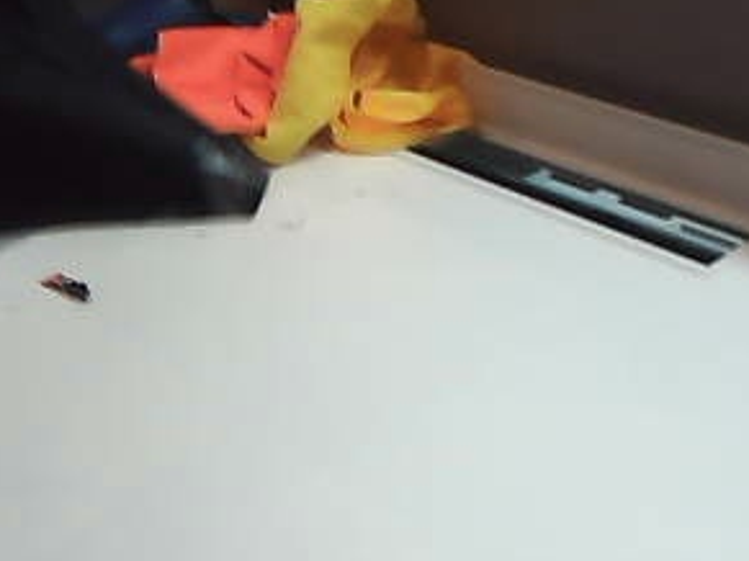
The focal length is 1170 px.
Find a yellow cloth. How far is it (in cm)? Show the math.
Pixel: (369, 81)
Endpoints: (285, 78), (462, 60)
Apparent size = sqrt((462 - 285)^2 + (78 - 60)^2) = 178 px
Physical size ≈ 17.3 cm
Depth = focal length * physical size / apparent size = 1170 * 17.3 / 178 = 113.7 cm
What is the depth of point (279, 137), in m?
1.049
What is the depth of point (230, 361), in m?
0.805
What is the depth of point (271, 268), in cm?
91.1
